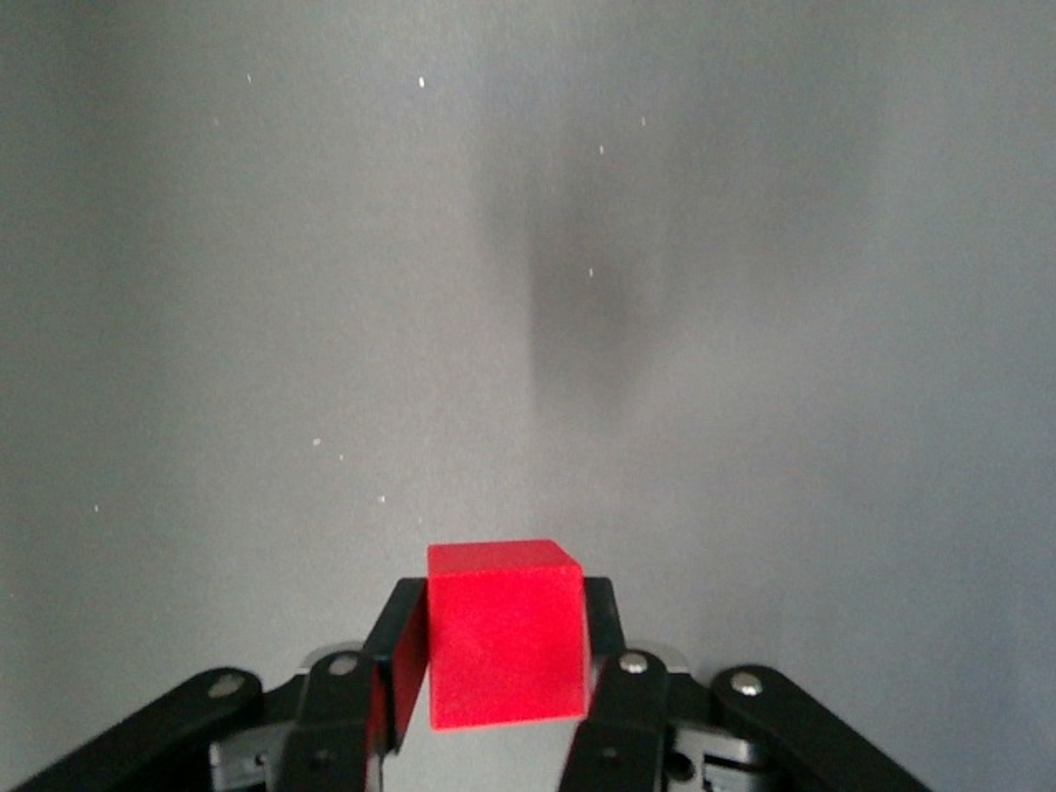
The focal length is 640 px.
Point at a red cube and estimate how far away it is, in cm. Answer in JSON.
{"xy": [507, 611], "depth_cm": 14.0}
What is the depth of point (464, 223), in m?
0.24
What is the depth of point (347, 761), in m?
0.09
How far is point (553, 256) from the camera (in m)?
0.24
